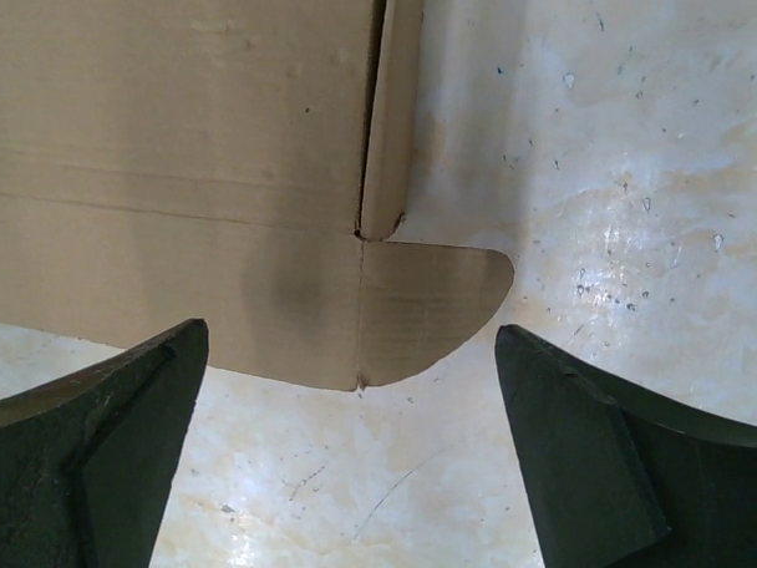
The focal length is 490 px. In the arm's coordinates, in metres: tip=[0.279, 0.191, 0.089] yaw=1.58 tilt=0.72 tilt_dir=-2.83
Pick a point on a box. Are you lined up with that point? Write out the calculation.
Box: at (186, 138)
Where the gripper would land if lowered vertically: (358, 325)
Error right in the image: about -0.057 m
Error up in the image: about 0.062 m
Image right, in the arm's axes = (cos(yaw), sin(yaw)) = (cos(1.58), sin(1.58)) = (-0.009, 1.000)
Image up, in the arm's axes = (-sin(yaw), cos(yaw)) = (-1.000, -0.009)
Move = error right * image right + error up * image up = -0.057 * (-0.009, 1.000) + 0.062 * (-1.000, -0.009) = (-0.061, -0.058) m
Target = tip + move = (0.279, 0.191) + (-0.061, -0.058) = (0.218, 0.133) m
Length of the move = sqrt((-0.061)^2 + (-0.058)^2) = 0.084 m
Lined up (within 0.02 m)? 0.084 >= 0.02, so no
